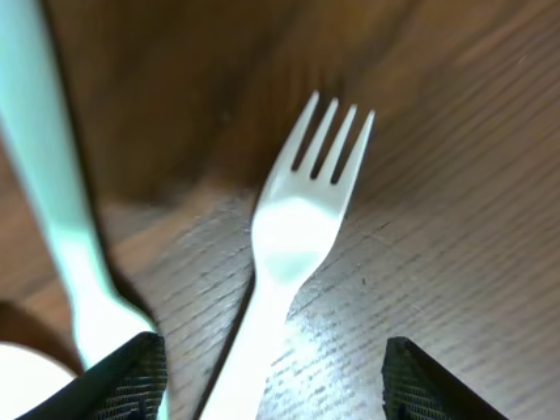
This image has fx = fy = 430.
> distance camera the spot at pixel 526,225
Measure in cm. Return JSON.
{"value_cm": 13.6}
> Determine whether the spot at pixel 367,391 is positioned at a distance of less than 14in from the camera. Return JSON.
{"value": true}
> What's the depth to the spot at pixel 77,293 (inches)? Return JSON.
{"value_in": 5.4}
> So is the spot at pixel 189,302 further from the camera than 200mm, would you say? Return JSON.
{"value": false}
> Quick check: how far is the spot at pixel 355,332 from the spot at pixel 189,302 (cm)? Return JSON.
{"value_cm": 5.7}
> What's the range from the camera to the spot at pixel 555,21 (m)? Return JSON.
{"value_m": 0.122}
